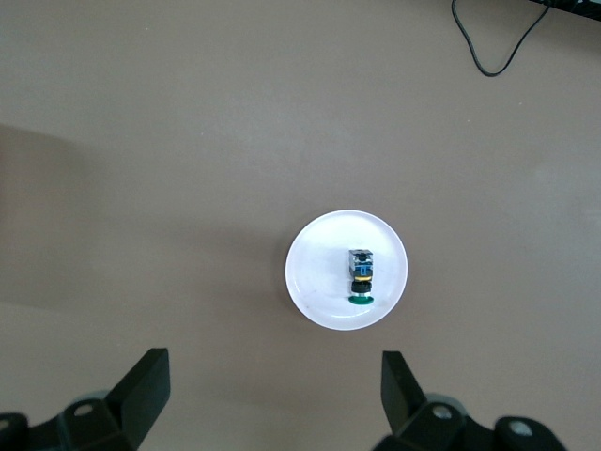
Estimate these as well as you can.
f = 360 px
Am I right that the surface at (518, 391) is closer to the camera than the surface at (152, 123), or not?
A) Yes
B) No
B) No
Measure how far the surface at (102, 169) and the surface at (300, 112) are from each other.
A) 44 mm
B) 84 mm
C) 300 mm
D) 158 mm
C) 300 mm
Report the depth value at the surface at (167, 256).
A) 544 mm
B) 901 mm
A) 544 mm
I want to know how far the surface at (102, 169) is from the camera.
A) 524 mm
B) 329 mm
A) 524 mm
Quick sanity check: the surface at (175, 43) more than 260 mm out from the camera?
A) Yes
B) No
A) Yes
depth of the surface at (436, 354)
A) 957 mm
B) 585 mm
B) 585 mm
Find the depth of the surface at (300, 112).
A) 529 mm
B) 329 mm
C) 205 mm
A) 529 mm
